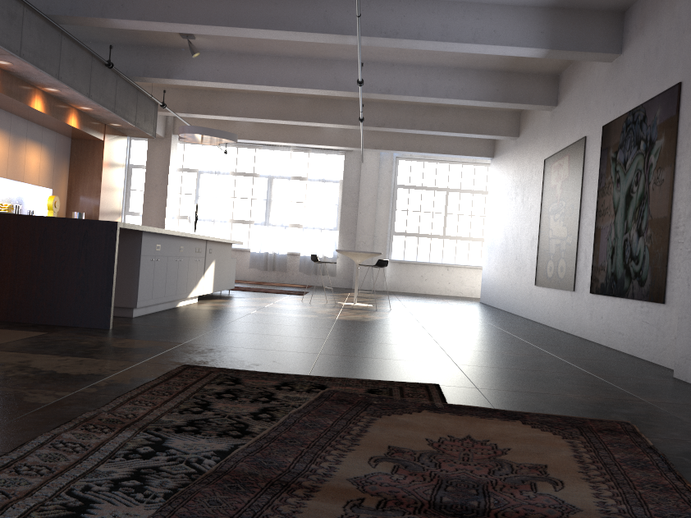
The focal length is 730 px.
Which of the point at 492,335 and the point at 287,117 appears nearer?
the point at 492,335

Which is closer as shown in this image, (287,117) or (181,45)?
(181,45)

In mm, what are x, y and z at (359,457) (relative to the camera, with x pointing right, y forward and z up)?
(55, 2723, -745)

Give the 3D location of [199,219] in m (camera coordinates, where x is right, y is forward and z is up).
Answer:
(-4.06, 20.19, 1.09)

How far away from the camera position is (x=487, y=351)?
6.91 meters

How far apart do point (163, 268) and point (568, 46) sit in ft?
18.0

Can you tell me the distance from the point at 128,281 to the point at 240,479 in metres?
5.63

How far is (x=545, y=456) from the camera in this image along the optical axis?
2.95 m

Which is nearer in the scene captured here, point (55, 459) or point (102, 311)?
point (55, 459)

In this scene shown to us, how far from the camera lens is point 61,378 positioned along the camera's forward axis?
13.2 ft

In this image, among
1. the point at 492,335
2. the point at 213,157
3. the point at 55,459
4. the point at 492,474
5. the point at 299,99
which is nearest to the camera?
the point at 55,459

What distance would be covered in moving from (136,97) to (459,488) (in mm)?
10837

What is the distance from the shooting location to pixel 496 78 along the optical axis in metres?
11.6

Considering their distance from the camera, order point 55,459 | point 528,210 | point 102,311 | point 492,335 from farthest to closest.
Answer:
point 528,210
point 492,335
point 102,311
point 55,459

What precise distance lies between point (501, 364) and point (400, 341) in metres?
1.42

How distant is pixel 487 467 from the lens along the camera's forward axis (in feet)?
8.98

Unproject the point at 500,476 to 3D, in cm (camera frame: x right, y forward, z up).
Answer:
(56, 262, -79)

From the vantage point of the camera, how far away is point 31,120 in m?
10.5

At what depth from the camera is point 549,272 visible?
11.2 m

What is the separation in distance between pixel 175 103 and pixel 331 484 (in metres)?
13.3

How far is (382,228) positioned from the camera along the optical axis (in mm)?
20129

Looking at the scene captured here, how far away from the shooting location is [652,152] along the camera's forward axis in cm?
744

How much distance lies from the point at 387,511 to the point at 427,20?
7.56 meters
